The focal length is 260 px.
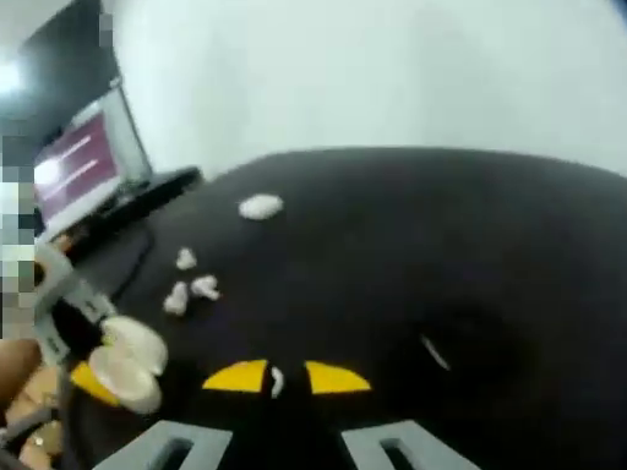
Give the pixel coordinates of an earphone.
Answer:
[277,382]

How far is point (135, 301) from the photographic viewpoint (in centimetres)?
23.9

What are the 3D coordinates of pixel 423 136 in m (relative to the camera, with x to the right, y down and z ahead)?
(0.230, -0.203, 0.480)

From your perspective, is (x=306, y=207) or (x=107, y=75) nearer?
(x=306, y=207)

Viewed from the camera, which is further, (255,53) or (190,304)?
(255,53)

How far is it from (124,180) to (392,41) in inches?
29.28

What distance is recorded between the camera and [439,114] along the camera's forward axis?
16.91 inches

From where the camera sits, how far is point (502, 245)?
0.175 meters

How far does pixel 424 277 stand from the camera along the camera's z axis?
0.175 meters

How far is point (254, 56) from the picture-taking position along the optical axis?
0.638m

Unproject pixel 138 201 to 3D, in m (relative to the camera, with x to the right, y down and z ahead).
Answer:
(-0.856, -0.176, 1.074)

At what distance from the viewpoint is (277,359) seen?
0.145 meters

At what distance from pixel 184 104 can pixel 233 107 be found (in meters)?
0.447

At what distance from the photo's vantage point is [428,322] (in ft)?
0.458

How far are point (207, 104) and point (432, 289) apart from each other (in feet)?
3.592

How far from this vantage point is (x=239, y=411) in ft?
0.205

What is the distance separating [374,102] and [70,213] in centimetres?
85.6

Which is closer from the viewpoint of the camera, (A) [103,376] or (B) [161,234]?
(A) [103,376]
